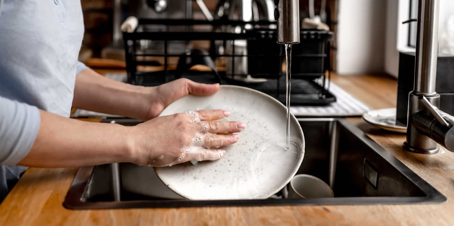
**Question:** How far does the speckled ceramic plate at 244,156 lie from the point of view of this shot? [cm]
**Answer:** 103.4 centimeters

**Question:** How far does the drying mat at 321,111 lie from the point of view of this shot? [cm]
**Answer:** 122.5 centimeters

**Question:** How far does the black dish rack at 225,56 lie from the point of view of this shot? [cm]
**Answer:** 132.2 centimeters

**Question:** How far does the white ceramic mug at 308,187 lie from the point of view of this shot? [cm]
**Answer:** 110.4 centimeters

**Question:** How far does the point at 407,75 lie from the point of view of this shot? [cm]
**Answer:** 109.7 centimeters

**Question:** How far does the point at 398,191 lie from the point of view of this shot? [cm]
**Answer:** 95.0 centimeters

